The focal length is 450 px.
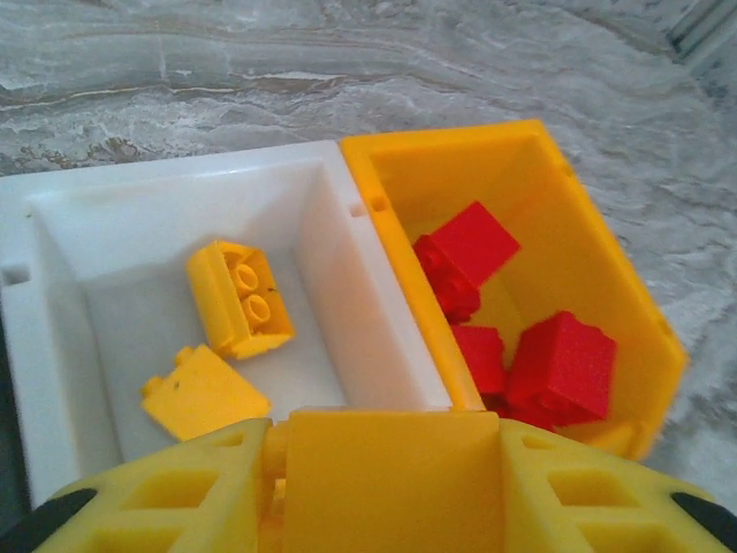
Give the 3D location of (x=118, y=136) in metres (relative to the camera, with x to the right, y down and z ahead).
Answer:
(-0.140, -0.077, 0.245)

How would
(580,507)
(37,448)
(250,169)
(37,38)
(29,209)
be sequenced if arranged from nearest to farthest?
(580,507) < (37,448) < (29,209) < (250,169) < (37,38)

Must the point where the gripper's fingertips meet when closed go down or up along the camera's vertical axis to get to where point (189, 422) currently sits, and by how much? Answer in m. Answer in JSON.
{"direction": "down", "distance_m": 0.019}

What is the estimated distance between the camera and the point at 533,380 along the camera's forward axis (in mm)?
198

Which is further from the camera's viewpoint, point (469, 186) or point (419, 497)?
point (469, 186)

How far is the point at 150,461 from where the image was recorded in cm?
7.2

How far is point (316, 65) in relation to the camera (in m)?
0.31

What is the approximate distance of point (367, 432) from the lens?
0.08 m

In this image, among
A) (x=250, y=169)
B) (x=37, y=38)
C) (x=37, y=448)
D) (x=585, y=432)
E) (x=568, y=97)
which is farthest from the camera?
(x=568, y=97)

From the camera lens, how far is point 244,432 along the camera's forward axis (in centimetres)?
8.3

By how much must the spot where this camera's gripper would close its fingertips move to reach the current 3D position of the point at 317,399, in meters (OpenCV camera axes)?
(-0.029, 0.024, 0.125)

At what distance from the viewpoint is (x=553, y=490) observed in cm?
6.3

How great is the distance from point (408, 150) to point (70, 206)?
13.1cm

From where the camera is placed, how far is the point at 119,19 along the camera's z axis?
27.8 cm

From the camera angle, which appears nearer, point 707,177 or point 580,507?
point 580,507

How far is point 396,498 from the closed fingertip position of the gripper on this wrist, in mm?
19

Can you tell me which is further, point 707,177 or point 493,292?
point 707,177

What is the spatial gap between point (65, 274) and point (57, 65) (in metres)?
0.16

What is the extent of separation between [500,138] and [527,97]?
186 mm

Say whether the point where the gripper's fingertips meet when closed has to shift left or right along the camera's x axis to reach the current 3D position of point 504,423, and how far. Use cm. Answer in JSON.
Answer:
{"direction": "right", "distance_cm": 2.4}

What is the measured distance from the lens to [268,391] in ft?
0.69

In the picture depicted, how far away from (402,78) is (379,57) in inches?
0.97

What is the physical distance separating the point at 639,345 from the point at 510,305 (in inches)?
3.08

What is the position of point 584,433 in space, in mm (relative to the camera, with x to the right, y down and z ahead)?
(102, 76, 217)

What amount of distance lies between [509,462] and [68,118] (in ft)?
0.91

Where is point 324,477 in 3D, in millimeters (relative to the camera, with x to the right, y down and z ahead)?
(-8, 33, 74)

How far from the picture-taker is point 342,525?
0.238 ft
